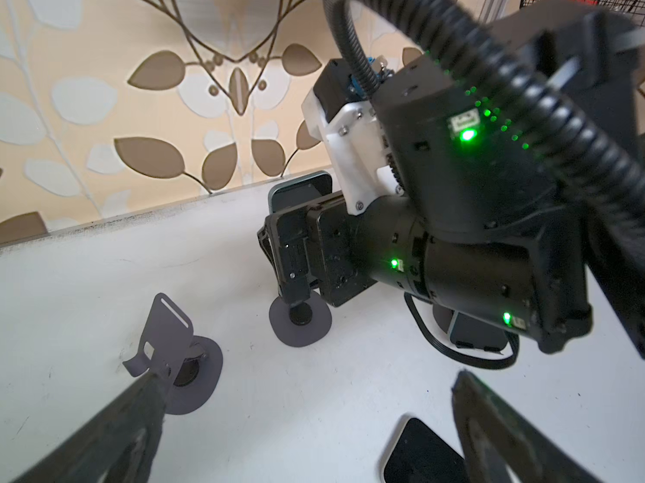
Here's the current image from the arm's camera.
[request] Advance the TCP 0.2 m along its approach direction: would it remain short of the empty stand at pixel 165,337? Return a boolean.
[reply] False
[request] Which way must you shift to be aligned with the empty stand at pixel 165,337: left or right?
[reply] Left, judging by the image.
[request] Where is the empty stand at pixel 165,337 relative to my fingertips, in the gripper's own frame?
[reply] You'd move 0.137 m left, 0.129 m down and 0.143 m forward.
